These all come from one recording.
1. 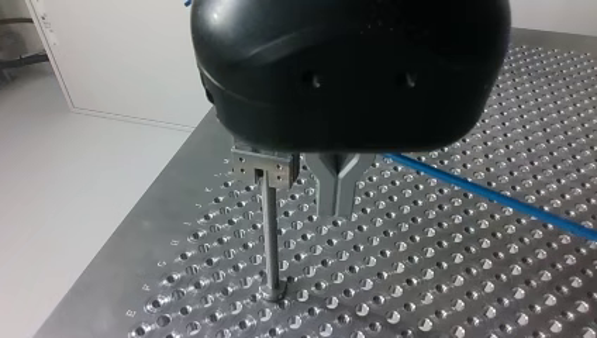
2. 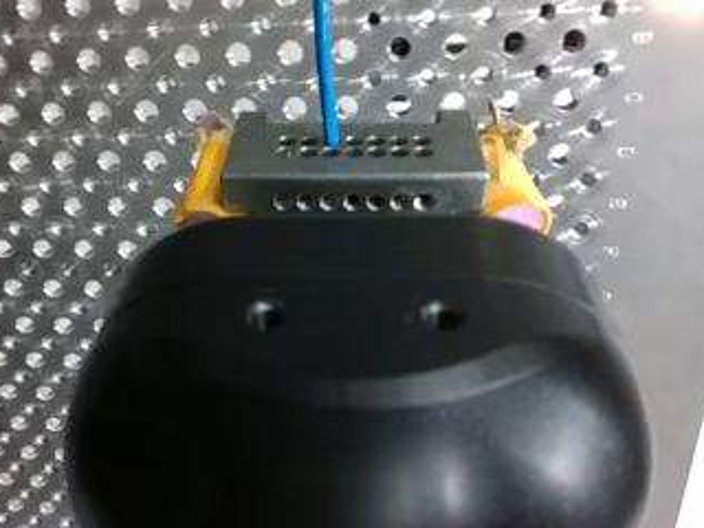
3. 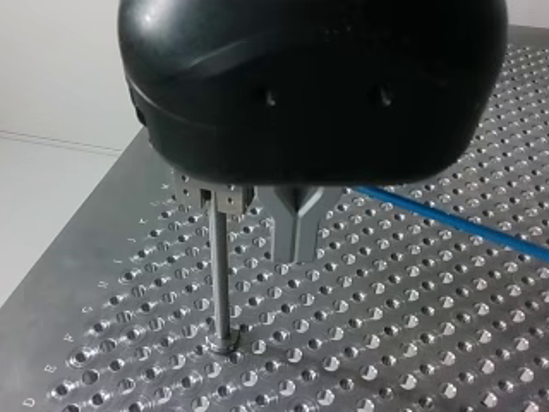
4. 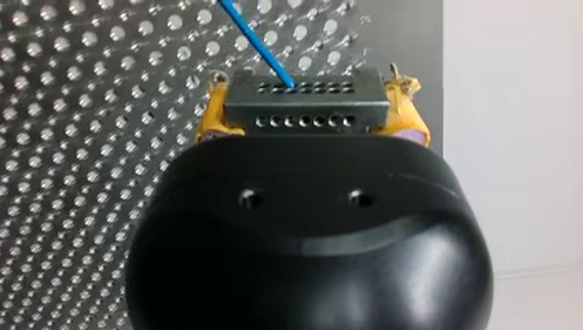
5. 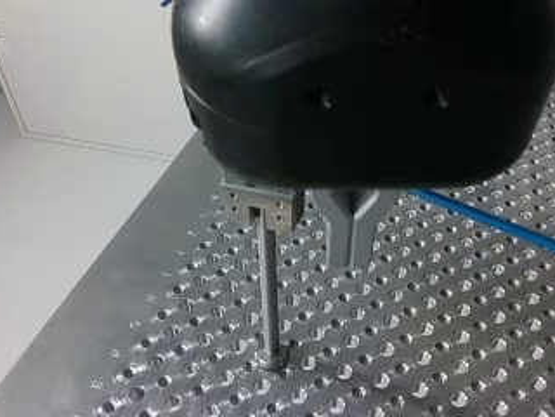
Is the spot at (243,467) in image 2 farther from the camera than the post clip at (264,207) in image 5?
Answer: No.
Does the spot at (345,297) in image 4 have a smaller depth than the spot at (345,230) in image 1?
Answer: Yes.
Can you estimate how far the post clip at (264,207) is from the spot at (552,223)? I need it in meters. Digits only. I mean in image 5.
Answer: 0.255
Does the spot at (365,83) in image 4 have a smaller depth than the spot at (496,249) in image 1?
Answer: Yes.
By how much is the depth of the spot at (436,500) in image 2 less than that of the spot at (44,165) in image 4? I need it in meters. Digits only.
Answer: 0.258
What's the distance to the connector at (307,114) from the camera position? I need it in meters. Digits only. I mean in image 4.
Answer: 0.124
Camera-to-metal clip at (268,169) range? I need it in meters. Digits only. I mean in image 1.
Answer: 0.209
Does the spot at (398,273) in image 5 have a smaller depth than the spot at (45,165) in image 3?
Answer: Yes.
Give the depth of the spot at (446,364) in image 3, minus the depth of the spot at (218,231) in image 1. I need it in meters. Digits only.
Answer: -0.044
